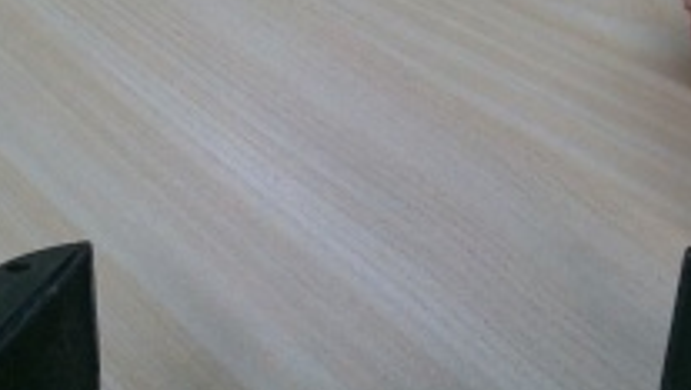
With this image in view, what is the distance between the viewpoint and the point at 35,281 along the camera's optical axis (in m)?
0.080

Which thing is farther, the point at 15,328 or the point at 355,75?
the point at 355,75

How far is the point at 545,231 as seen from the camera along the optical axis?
14.8cm

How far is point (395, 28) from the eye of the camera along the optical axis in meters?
0.181

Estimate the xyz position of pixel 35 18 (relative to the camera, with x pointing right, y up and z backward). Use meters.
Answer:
(-0.081, 0.046, -0.187)

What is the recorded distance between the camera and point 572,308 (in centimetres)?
13.9

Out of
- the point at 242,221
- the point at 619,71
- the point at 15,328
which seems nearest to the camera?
the point at 15,328

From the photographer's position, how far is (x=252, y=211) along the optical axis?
15.3 centimetres

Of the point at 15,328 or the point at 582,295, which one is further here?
the point at 582,295

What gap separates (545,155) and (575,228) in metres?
0.019

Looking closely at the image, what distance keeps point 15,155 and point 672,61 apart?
6.02 inches

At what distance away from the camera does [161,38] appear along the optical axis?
0.596 ft

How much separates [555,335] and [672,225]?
3.6 centimetres

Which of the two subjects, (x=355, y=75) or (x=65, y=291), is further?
(x=355, y=75)

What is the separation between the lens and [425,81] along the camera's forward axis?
171 millimetres

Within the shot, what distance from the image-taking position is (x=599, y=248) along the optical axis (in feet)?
0.479

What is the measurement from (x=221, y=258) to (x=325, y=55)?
0.194 feet

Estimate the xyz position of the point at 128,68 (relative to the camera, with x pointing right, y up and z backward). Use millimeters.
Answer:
(-53, 31, -176)

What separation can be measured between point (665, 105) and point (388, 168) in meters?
0.064

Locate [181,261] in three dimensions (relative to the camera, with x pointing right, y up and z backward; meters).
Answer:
(-0.033, -0.014, -0.146)

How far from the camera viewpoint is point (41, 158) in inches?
6.36

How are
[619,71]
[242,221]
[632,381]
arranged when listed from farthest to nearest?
1. [619,71]
2. [242,221]
3. [632,381]

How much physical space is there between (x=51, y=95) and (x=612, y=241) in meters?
0.130
